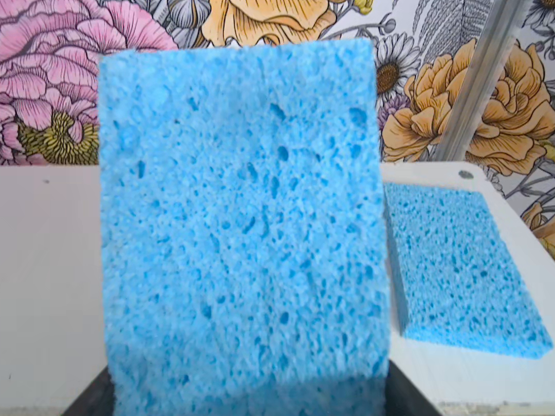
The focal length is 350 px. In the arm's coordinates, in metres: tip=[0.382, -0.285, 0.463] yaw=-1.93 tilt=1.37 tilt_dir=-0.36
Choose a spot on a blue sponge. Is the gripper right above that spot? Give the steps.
Blue sponge: at (239, 219)
Spot straight below the gripper: (248, 385)
Gap right in the picture ≈ -0.002 m
Gap up in the picture ≈ 0.019 m
Picture right, in the arm's axes = (cos(yaw), sin(yaw)) = (cos(-1.93), sin(-1.93)) = (-0.352, -0.936)
Picture up, in the arm's axes = (-sin(yaw), cos(yaw)) = (0.936, -0.352)
Move = gap right × picture right + gap up × picture up = -0.002 × (-0.352, -0.936) + 0.019 × (0.936, -0.352) = (0.018, -0.005) m
New position = tip + move = (0.382, -0.285) + (0.018, -0.005) = (0.400, -0.290) m
Length of the move = √(0.018² + (-0.005)²) = 0.019 m
Lined up (within 0.02 m)? 0.019 < 0.02, so yes
